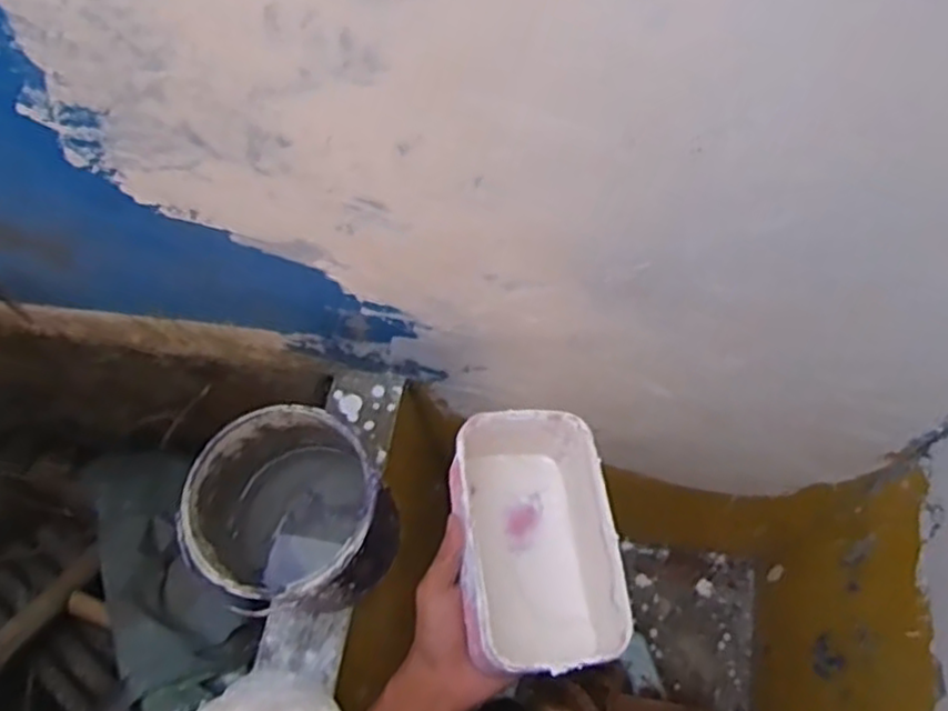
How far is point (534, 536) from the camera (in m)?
0.543
